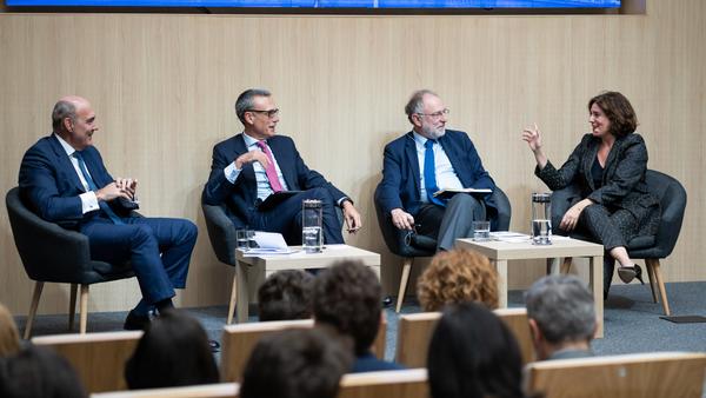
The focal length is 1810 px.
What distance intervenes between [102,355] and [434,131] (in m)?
6.90

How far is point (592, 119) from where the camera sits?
11.2 meters

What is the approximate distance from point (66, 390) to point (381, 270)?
9.01 m

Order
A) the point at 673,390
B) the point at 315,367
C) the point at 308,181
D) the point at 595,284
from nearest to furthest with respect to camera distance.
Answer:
1. the point at 315,367
2. the point at 673,390
3. the point at 595,284
4. the point at 308,181

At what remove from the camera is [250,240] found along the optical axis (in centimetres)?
914

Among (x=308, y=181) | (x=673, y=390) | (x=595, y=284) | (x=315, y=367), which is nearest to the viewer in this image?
(x=315, y=367)

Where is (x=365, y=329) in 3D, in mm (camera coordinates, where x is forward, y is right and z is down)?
(4198, 29, 302)

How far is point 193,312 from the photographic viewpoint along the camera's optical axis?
1114 centimetres

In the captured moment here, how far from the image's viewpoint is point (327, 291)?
4277 mm

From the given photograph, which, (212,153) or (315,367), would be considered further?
(212,153)

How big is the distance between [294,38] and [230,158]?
3.95ft

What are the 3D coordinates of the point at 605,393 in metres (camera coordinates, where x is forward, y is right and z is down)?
(3.92, 0.55, 0.42)

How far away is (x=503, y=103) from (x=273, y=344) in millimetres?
9167

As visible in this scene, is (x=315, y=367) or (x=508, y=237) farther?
(x=508, y=237)

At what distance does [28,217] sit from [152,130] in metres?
2.22

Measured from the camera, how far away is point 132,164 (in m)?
11.2

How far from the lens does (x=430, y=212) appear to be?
11.0 meters

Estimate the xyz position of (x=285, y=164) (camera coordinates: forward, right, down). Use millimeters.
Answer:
(11064, -414, -212)

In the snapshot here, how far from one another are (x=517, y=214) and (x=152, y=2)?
2.85 meters

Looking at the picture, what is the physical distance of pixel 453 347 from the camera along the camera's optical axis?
3474 mm

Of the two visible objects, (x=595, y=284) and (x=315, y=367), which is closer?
(x=315, y=367)

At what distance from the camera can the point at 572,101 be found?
40.5ft

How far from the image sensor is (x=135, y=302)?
1133 cm
